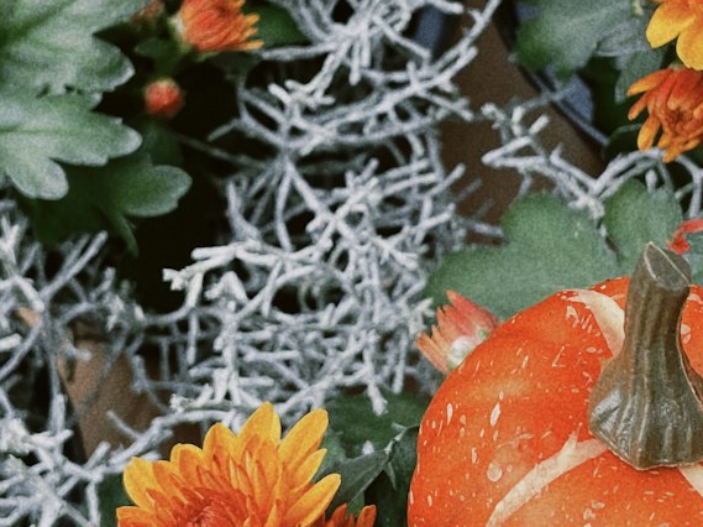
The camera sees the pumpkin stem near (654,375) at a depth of 28.9 centimetres.
